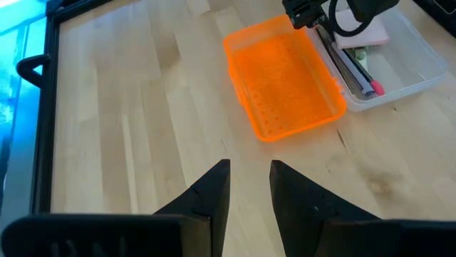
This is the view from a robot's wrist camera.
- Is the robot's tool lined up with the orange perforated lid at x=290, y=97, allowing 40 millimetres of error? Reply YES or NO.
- NO
